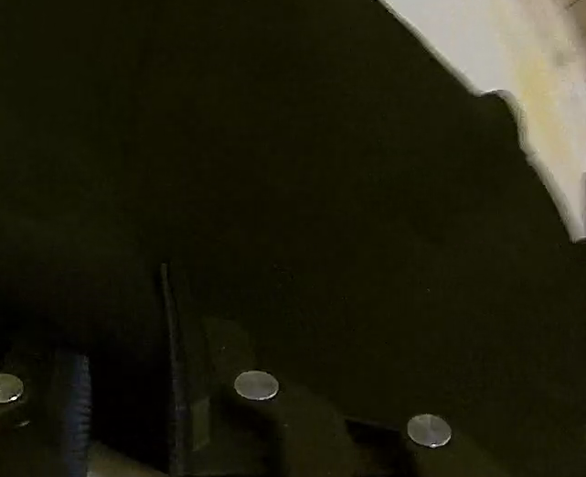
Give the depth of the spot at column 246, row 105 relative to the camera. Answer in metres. 0.173
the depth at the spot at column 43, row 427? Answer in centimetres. 7.2
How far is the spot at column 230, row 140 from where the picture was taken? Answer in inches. 6.5
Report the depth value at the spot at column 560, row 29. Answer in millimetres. 1009
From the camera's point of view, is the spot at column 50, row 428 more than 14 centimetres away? Nope
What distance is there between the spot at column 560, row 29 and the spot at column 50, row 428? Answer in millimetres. 1191
